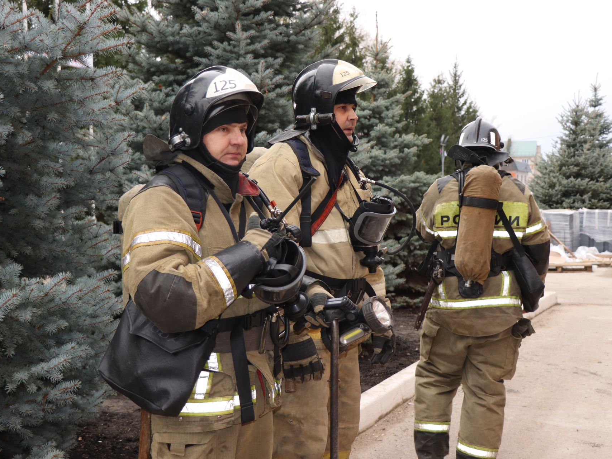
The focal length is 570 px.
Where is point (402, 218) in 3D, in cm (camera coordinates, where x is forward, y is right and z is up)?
(818, 137, 16)

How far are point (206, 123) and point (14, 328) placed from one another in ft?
4.92

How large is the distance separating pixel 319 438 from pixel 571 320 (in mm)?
7963

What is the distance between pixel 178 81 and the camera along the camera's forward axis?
601 cm

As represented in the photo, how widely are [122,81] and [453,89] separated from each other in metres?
19.9

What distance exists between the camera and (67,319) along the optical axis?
317cm

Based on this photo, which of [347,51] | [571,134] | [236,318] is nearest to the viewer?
[236,318]

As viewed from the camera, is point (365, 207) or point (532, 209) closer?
point (365, 207)

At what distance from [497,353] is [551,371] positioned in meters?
3.18

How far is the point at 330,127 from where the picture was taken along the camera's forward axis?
11.0 feet

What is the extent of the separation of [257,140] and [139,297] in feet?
12.8

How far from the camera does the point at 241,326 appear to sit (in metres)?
2.29

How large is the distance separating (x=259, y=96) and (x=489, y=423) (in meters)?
2.83

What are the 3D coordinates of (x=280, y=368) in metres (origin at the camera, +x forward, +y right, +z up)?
(2.63, -0.12, -0.64)

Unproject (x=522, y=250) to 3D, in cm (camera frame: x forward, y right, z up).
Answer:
(410, 155, -15)

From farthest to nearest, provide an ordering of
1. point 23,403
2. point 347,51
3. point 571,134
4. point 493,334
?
1. point 571,134
2. point 347,51
3. point 493,334
4. point 23,403

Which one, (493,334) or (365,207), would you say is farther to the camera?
(493,334)

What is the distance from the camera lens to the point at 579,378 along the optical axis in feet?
21.3

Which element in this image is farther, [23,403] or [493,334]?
[493,334]

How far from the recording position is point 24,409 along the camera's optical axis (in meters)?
2.91

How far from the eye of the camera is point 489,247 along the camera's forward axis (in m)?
3.93

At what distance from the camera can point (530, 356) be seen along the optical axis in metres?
7.35

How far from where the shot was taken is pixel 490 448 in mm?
3945
